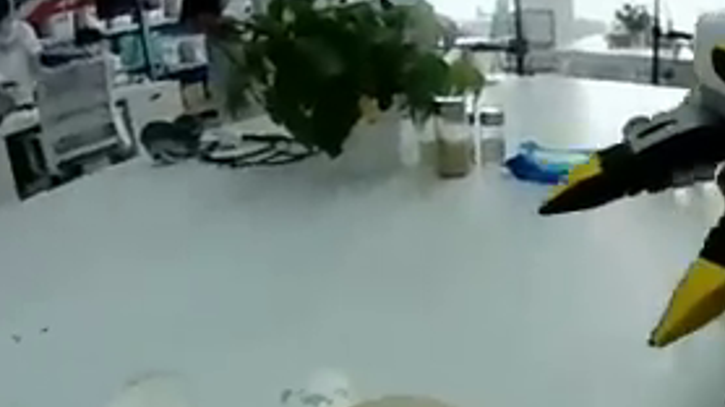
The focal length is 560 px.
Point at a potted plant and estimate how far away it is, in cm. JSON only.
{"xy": [335, 71], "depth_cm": 75.3}
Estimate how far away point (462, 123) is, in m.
0.851
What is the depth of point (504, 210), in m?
0.720
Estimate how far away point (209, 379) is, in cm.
43.9
